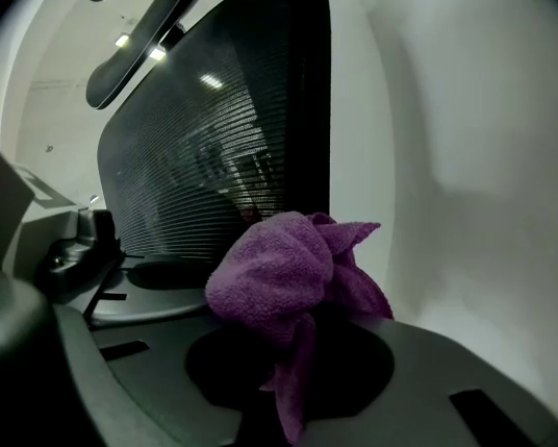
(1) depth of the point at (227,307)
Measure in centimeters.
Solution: I'd estimate 6.5 centimeters.
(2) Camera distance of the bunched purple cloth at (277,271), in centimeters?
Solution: The camera is 7.5 centimeters from the bunched purple cloth at (277,271).
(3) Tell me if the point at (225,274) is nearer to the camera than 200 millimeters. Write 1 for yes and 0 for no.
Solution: 1
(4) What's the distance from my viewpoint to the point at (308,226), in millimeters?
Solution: About 86 millimeters.
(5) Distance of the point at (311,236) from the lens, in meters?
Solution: Roughly 0.085 meters.
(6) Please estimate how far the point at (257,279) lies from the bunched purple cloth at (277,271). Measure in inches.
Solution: Roughly 0.4 inches.
